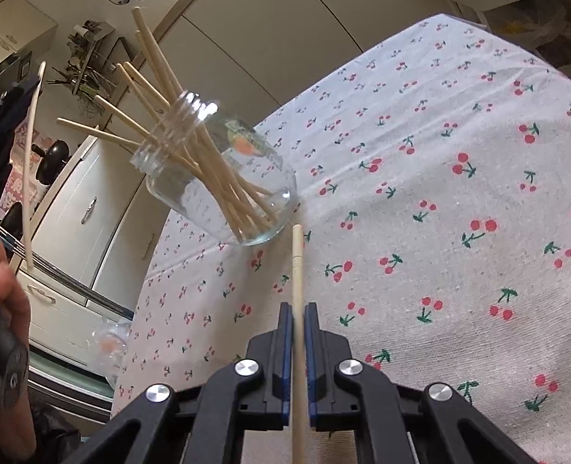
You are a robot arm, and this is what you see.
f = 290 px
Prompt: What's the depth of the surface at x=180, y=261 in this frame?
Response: 32.7 centimetres

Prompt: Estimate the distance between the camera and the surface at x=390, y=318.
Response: 12.1 centimetres

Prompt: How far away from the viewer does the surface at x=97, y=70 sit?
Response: 125.0 centimetres

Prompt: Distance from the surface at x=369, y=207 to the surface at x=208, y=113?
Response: 11.7 centimetres

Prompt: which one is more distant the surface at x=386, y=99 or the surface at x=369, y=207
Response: the surface at x=386, y=99

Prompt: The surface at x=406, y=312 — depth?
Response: 11.6 centimetres

